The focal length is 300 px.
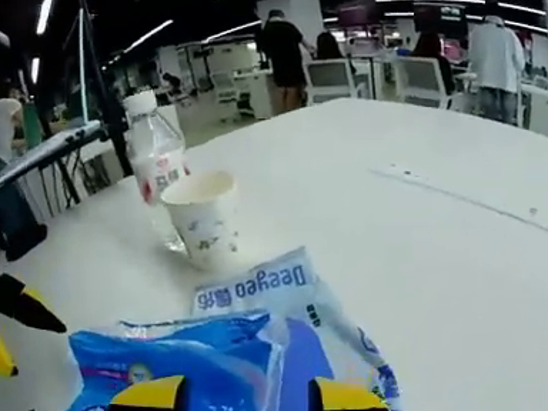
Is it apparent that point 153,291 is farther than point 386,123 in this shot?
No

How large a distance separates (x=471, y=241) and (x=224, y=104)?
4.997 m

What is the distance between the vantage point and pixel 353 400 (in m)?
0.080

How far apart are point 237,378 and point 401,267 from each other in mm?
178

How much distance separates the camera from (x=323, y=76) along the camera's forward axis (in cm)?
266.0

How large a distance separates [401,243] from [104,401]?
11.34 inches

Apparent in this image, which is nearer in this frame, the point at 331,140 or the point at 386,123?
the point at 331,140

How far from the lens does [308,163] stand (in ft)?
1.649

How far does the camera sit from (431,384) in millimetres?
147

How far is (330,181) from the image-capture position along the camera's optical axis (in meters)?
0.427

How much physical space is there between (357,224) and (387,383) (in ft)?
0.633

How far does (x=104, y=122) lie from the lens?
2.079ft

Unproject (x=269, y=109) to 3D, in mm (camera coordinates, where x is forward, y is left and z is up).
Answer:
(4260, 52, 1420)

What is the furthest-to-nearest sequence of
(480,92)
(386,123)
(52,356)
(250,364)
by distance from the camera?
(480,92), (386,123), (52,356), (250,364)

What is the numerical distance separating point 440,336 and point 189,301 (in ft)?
0.691

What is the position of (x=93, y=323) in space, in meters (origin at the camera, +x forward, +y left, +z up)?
(0.233, 0.173, -0.109)

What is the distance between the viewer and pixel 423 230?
0.293 metres

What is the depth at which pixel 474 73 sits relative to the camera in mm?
2054

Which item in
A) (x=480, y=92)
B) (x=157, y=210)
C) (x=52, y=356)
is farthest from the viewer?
(x=480, y=92)

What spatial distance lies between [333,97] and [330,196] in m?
2.627

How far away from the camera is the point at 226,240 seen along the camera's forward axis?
0.879 feet

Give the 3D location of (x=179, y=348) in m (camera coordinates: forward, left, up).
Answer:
(0.154, 0.055, -0.083)

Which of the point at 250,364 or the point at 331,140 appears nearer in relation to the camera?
the point at 250,364
